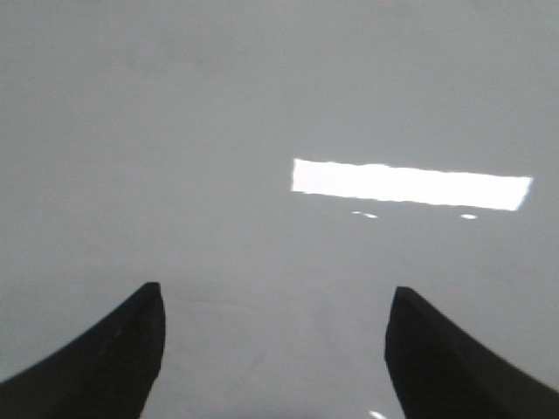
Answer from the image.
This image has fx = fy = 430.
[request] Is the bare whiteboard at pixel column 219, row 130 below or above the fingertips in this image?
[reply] above
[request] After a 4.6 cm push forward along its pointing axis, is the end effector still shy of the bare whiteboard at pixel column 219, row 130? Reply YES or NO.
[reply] YES
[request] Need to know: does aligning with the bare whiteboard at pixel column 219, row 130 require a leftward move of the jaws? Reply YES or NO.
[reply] YES
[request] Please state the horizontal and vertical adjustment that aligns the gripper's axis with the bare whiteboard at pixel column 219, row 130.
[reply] 2.6 cm to the left / 2.8 cm up
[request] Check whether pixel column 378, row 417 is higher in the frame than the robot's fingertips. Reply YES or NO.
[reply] NO
